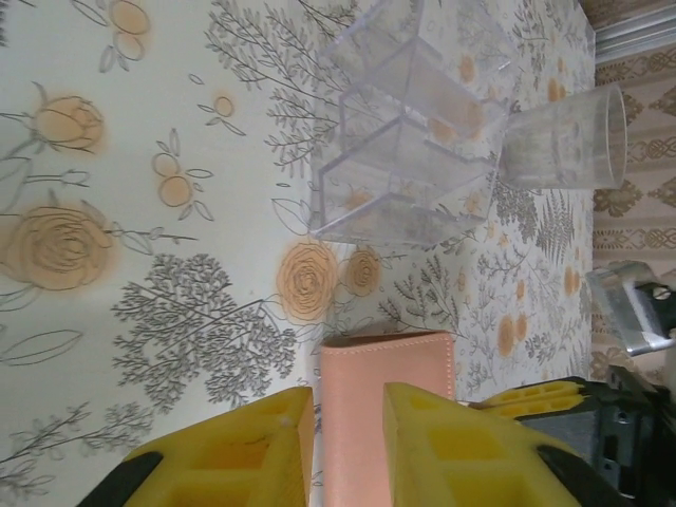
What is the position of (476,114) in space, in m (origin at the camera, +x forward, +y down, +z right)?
(0.331, -0.113, 0.109)

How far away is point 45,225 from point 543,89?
50.4 centimetres

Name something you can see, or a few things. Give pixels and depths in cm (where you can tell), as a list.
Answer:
- clear box (412, 127)
- card holder (354, 412): 20.2 cm
- clear glass (560, 138)

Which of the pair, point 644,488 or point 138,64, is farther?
point 644,488

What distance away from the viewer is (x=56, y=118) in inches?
5.01

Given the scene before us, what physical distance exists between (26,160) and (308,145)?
11.7 centimetres

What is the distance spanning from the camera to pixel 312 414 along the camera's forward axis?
7.6 cm

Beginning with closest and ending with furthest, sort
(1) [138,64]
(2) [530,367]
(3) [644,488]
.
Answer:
(1) [138,64] < (3) [644,488] < (2) [530,367]

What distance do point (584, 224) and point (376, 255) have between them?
0.498 metres

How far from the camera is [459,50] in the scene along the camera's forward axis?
1.017 feet

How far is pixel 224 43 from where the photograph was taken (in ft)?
0.557

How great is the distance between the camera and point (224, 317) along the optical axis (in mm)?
171

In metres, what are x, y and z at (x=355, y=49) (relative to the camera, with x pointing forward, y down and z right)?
(0.230, -0.115, 0.008)

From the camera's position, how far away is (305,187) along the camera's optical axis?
0.203 metres

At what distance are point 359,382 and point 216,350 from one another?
7.4 centimetres

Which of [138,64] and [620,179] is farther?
[620,179]

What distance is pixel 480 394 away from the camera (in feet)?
1.147

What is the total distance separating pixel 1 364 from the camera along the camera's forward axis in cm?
11.8
